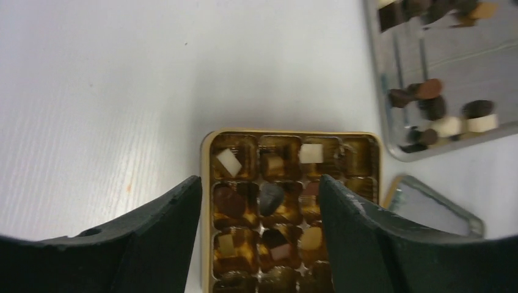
the silver tray at <466, 56> fingertip range	40.8 cm.
the gold tin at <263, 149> fingertip range	10.8 cm.
the cream-white cube at <311, 151> fingertip range	13.5 cm.
